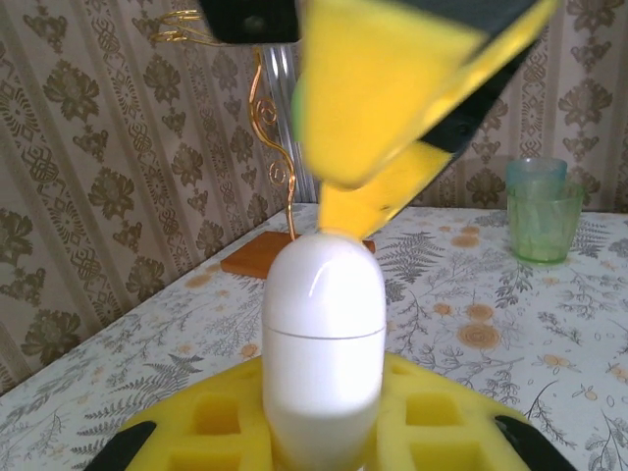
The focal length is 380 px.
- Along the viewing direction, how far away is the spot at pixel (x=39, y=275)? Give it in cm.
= 45.6
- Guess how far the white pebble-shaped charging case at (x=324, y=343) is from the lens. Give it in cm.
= 5.6
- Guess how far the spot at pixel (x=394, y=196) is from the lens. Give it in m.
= 0.157
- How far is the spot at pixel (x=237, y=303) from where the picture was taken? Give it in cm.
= 51.3
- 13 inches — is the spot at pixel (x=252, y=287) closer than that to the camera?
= no
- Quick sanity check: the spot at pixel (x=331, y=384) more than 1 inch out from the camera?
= yes
